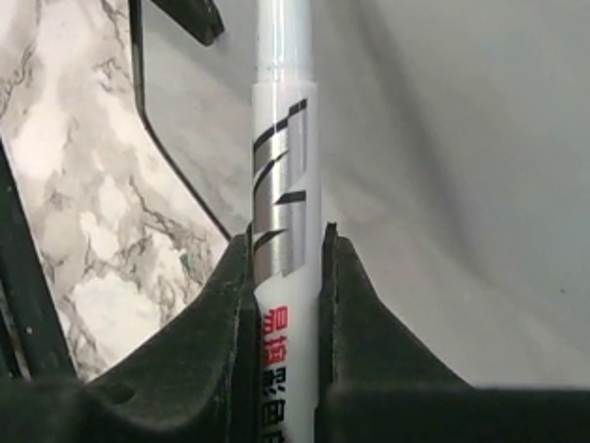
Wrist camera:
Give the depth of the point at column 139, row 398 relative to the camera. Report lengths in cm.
Looks like 7.3 cm.

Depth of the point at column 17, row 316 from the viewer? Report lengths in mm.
Looks like 393 mm.

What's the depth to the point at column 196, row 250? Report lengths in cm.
Around 36.7 cm.

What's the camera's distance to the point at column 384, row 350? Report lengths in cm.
9.0 cm.

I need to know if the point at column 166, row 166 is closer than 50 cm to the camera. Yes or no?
yes

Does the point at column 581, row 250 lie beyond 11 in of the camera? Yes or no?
no

